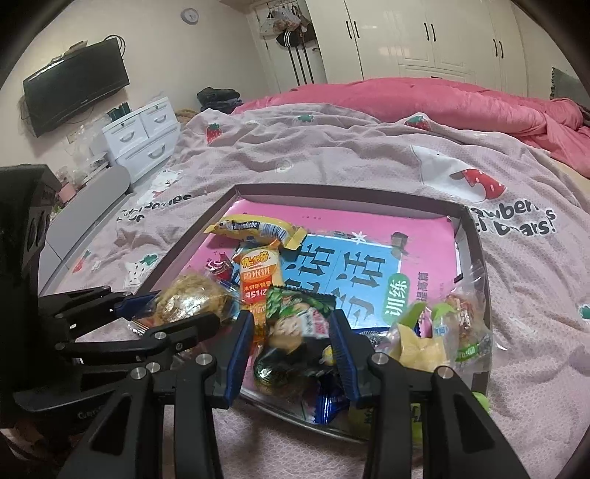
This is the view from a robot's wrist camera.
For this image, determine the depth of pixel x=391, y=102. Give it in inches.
17.6 in
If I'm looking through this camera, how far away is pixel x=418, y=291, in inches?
6.6 in
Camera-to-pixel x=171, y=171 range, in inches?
19.5 in
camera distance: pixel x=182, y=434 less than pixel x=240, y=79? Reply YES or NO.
YES
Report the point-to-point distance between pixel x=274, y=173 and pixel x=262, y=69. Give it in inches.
129.2 in
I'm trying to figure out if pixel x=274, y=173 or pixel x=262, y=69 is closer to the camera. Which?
Pixel x=274, y=173
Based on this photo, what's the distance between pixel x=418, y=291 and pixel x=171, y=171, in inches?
23.1 in
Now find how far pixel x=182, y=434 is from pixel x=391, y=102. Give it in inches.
26.4 in
